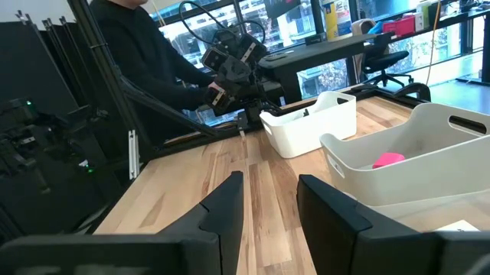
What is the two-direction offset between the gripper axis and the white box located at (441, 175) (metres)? Right by 0.212 m and down by 0.086 m
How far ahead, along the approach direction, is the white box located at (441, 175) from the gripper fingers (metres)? Around 0.158 m
